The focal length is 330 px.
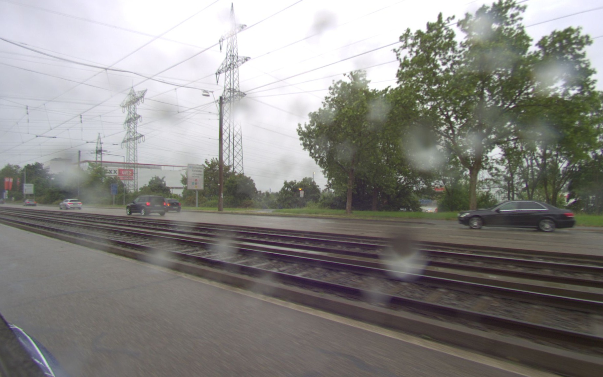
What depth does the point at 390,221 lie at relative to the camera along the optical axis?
22023 millimetres

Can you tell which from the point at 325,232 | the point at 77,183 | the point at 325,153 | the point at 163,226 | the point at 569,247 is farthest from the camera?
the point at 77,183

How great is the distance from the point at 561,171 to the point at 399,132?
36628mm

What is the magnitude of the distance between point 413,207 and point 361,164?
94.6 feet

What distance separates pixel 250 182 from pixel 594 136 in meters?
40.1

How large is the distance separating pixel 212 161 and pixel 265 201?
13122 millimetres

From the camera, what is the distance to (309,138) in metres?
29.2

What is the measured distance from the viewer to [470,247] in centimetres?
898

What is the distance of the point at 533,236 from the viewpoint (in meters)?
12.6

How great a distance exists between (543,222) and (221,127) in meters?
28.7

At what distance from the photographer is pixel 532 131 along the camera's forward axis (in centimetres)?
2508

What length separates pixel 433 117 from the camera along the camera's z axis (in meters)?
22.2

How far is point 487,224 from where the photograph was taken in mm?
16033

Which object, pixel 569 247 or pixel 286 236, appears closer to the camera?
pixel 569 247

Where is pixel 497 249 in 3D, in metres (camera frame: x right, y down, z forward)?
(5.11, 1.55, 8.60)

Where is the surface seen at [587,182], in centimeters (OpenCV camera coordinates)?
(3532, -68, 4088)

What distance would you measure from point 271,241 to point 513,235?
9847 mm

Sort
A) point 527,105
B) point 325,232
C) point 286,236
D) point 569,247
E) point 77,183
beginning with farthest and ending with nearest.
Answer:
point 77,183 → point 527,105 → point 325,232 → point 286,236 → point 569,247

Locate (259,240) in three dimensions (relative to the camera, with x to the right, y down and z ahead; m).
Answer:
(-1.59, 1.92, 12.46)

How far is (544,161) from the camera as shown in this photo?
4461cm

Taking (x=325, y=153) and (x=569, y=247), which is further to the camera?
(x=325, y=153)

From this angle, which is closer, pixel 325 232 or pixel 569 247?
pixel 569 247

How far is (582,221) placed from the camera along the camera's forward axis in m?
14.5
